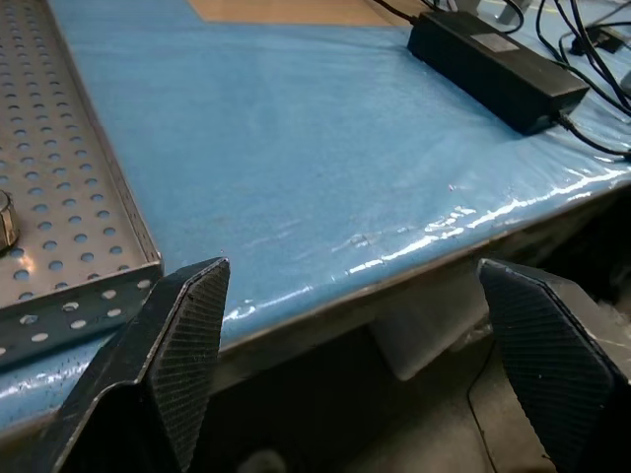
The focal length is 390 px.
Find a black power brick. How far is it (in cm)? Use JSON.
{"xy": [499, 73], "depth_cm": 40.2}
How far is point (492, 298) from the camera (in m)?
0.099
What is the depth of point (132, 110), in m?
0.282
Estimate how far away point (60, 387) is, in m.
0.157
